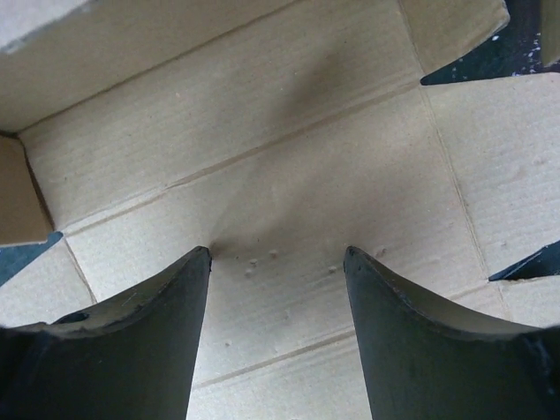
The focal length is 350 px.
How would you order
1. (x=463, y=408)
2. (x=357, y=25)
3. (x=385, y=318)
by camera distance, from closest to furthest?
1. (x=463, y=408)
2. (x=385, y=318)
3. (x=357, y=25)

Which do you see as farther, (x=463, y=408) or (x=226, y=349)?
(x=226, y=349)

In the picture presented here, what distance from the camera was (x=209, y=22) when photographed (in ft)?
0.442

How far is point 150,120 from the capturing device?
15.1 centimetres

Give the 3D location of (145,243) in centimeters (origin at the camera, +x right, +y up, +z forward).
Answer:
(-6.1, -1.5, 15.8)

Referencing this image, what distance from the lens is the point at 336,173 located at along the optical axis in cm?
14.9

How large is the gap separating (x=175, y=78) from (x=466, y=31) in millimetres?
122

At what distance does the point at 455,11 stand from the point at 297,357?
0.538 feet

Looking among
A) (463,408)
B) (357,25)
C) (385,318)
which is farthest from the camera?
(357,25)

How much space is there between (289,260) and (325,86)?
0.252 feet

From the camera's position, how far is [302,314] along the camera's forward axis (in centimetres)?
15.8

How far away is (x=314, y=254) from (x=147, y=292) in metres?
0.079

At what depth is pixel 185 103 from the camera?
149mm

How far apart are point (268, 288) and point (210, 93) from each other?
9.0cm

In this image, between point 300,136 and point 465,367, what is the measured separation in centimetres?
11.1

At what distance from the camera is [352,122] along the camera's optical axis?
14.6 centimetres

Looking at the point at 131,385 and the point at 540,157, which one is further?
the point at 540,157

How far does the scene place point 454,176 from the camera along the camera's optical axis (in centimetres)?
14.6

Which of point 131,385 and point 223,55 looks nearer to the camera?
point 131,385

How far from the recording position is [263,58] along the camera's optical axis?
0.145 metres

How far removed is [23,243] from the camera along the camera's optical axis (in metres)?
0.144

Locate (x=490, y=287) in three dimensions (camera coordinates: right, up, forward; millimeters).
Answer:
(93, -34, 151)

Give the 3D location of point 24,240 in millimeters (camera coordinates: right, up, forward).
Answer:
(-108, -13, 145)
